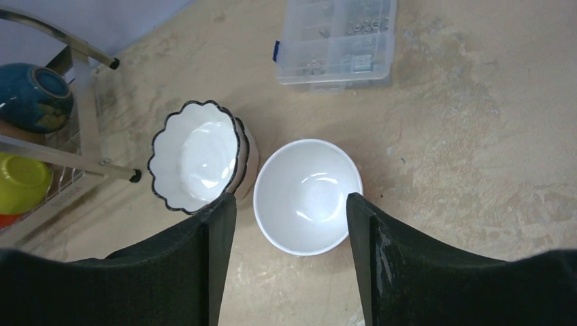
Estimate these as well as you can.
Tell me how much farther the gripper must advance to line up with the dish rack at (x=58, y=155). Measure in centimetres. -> 16.9
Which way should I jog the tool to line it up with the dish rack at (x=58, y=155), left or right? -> left
